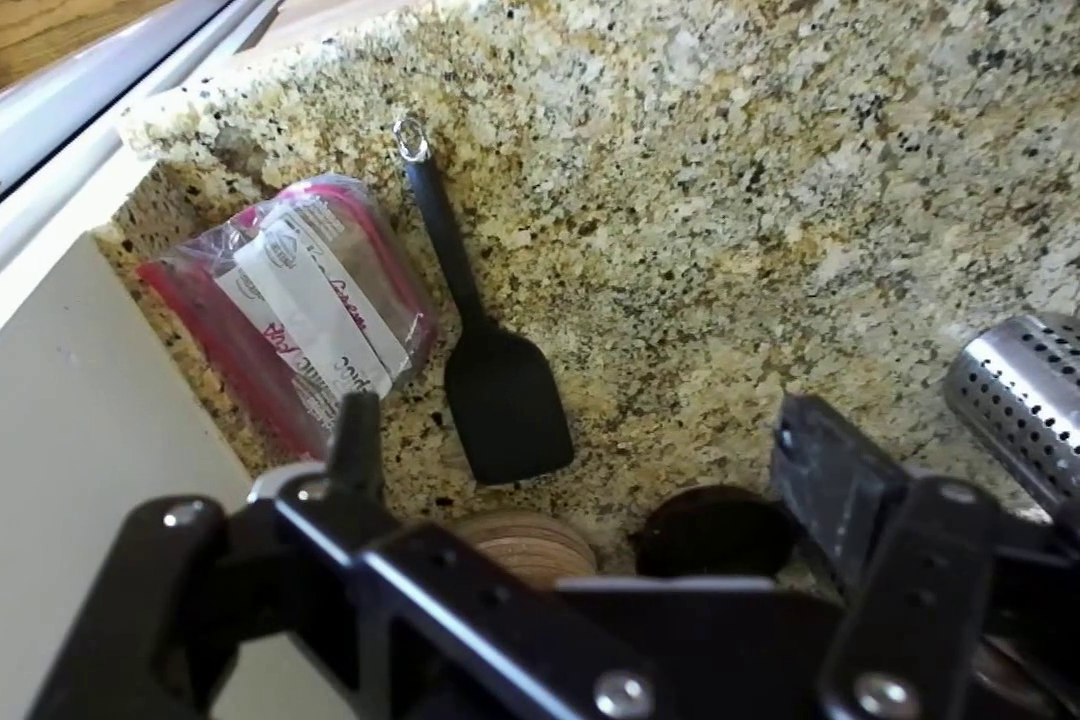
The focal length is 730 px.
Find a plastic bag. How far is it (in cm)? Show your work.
Pixel: (291, 288)
Edges: (239, 214), (379, 395)
Apparent size = sqrt((379 - 239)^2 + (395 - 214)^2) = 229 px
True size: about 16.5 cm
Distance from the camera = focal length * true size / apparent size = 730 * 16.5 / 229 = 52.6 cm
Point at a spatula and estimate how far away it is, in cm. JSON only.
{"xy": [500, 383], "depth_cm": 63.3}
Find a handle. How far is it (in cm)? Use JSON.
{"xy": [424, 176], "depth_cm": 52.1}
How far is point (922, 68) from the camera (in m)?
0.506
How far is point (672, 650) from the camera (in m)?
0.086
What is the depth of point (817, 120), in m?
0.524
